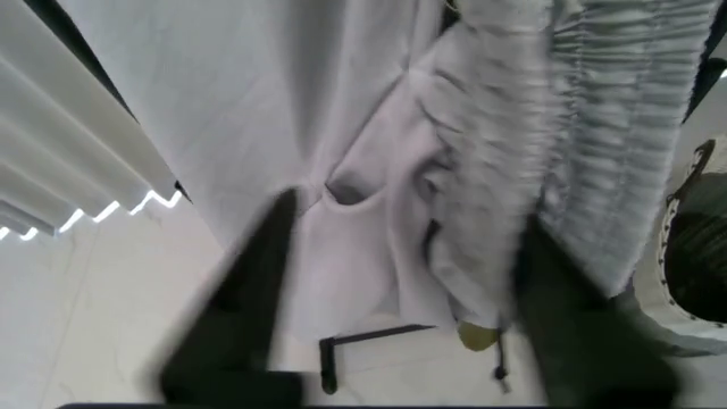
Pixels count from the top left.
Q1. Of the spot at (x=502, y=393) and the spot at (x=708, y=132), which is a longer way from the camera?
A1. The spot at (x=708, y=132)

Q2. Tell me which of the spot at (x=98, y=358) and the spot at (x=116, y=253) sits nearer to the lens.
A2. The spot at (x=98, y=358)

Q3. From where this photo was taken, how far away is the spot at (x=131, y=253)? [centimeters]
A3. Roughly 145cm

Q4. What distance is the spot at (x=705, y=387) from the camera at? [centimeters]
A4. Roughly 89cm

